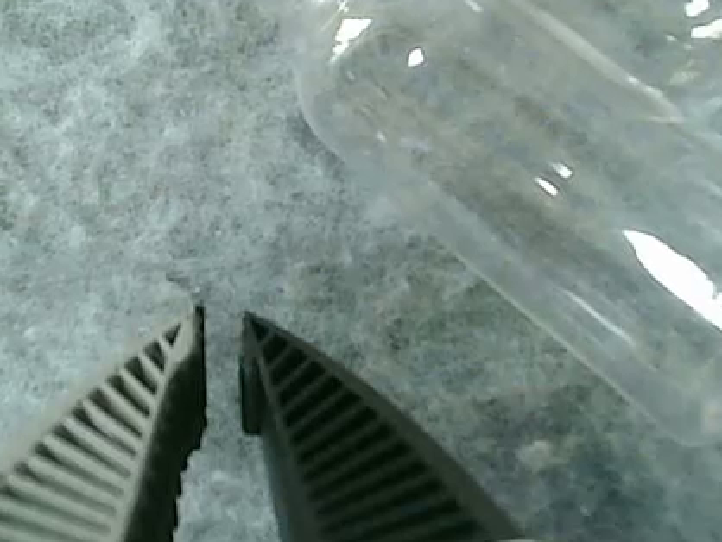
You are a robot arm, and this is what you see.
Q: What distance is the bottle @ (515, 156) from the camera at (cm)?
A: 15.0 centimeters.
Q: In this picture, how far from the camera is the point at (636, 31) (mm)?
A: 154 millimeters.
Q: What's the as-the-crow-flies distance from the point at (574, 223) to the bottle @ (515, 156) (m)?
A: 0.017 meters.
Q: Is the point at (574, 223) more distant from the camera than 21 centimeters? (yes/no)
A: No.
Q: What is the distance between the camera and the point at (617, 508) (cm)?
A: 13.8 centimeters.
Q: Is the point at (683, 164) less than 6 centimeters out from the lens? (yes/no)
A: No.
